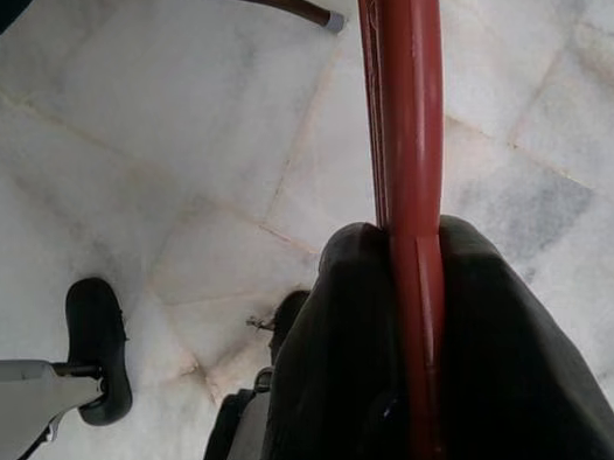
I need to know if the surface at <518, 85> is closer than 30 cm to the camera. Return a boolean.
false
How far apart, point to point, are the surface at <409, 325> and the surface at <414, 188>? Answer in a sentence.
From the surface at <409, 325> to the surface at <414, 188> it is 1.9 cm.
How far is it from the surface at <409, 189> over to the surface at <497, 266>? Answer in a sentence.
A string stretched from the surface at <409, 189> to the surface at <497, 266> would measure 1.7 cm.
Camera distance of the surface at <20, 53>? Answer in a sentence.
The surface at <20, 53> is at a depth of 62.8 cm.
